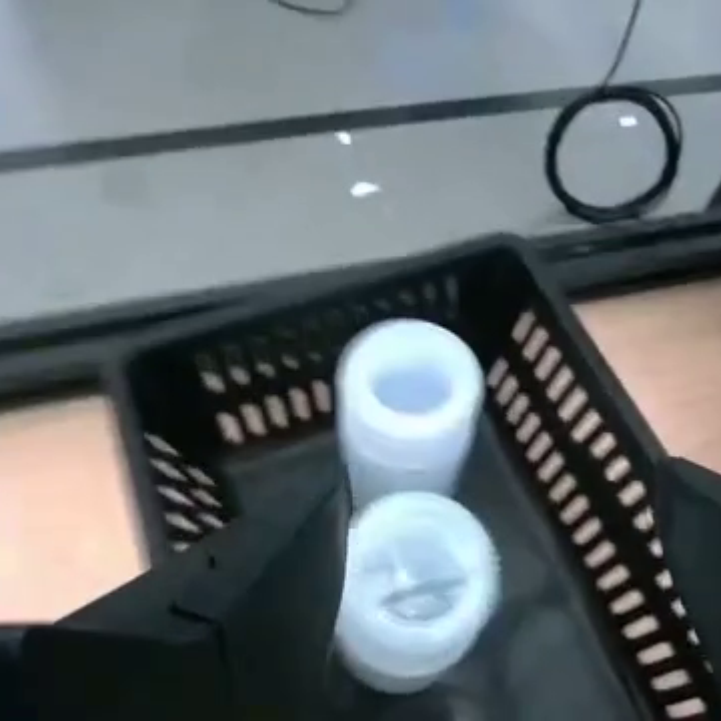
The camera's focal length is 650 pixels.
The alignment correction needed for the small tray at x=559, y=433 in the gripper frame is 0.8 inches to the right and 0.9 inches down.
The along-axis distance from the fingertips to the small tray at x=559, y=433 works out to 2.5 inches.
